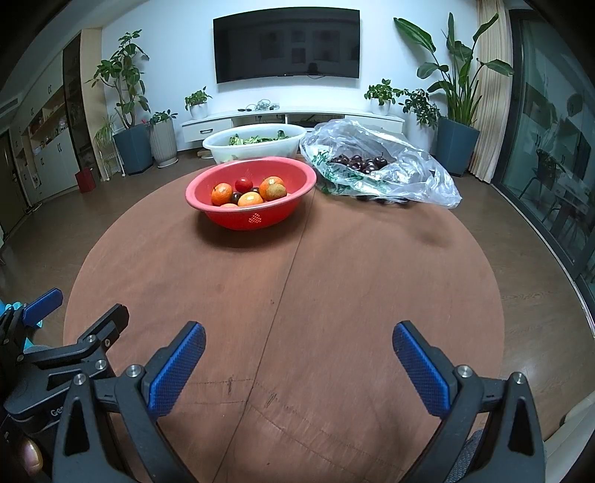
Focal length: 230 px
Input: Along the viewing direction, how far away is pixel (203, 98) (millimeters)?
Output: 1581 millimeters
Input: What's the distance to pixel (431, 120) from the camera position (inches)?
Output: 57.9 inches
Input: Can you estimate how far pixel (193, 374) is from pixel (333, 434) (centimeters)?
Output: 12.8 centimeters
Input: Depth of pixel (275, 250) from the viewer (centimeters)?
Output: 28.8 centimeters
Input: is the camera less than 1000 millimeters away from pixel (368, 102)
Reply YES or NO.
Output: NO
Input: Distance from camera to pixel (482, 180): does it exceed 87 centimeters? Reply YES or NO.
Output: YES
